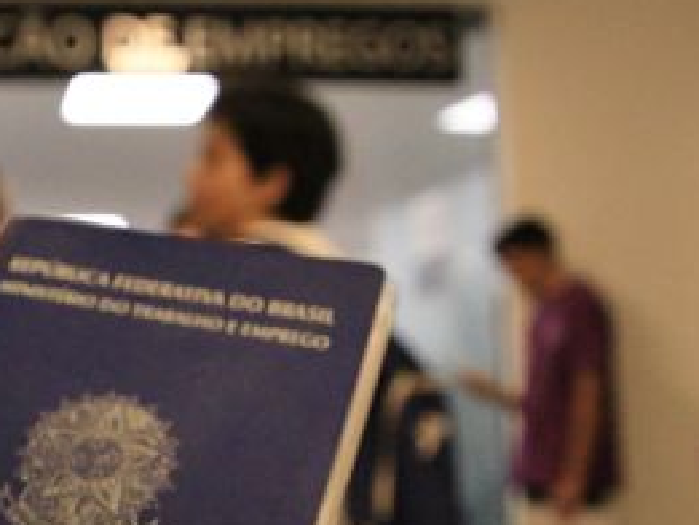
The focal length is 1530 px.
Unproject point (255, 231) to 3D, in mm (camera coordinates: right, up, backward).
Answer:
(-132, 43, -2153)

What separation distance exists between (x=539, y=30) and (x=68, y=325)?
15.6 ft

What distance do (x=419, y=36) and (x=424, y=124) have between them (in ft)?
9.95

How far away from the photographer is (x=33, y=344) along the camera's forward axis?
43 centimetres

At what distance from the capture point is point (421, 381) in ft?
6.97

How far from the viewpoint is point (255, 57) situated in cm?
487

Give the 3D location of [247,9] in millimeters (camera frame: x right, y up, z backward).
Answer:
(-322, 800, -4854)

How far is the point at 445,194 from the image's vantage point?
9148mm

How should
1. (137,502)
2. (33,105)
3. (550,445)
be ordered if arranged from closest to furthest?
(137,502), (550,445), (33,105)

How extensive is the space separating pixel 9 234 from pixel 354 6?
4.55 m

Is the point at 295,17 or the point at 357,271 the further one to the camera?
the point at 295,17

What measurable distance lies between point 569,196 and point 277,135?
2.82m

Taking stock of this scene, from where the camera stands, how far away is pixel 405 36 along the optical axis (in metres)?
5.01

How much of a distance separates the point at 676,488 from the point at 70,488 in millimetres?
4617

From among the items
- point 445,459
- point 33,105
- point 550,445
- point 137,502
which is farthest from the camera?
point 33,105

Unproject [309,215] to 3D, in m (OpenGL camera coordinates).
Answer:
(-0.06, 0.07, -2.34)

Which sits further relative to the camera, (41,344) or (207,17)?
(207,17)

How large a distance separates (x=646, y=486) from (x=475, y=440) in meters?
2.07

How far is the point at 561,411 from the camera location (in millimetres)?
4566

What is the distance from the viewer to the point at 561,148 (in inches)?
198

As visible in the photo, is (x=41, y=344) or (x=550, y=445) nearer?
(x=41, y=344)

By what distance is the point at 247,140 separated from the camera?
229 cm

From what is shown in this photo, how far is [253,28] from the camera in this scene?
4860 mm
